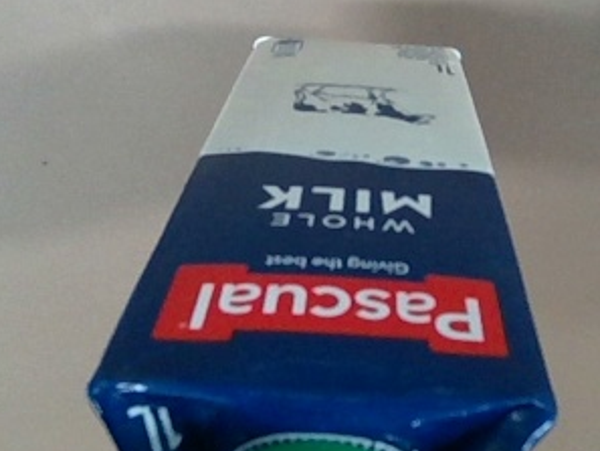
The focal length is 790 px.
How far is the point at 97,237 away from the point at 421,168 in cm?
31.5

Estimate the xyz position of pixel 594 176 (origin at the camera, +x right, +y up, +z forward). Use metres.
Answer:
(0.157, 0.026, 0.401)

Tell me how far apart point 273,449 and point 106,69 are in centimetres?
32.0

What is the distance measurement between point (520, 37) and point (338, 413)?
30.4cm

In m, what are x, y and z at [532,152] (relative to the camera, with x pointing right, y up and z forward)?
(0.122, 0.038, 0.398)

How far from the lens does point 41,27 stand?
1.286ft

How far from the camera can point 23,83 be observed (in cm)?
40.7

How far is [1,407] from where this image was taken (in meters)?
0.510

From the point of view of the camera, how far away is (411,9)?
0.369 metres

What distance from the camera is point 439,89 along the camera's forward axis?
20.0cm

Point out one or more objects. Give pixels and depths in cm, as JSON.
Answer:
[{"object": "carton", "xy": [336, 296], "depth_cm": 12.6}]

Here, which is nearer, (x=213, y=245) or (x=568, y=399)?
(x=213, y=245)

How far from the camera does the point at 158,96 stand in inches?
15.87

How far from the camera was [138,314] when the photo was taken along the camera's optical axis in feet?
0.402

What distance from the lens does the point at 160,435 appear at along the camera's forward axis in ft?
0.378

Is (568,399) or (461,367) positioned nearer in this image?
(461,367)

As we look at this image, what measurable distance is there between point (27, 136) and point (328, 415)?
1.149 ft

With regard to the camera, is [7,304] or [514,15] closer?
[514,15]
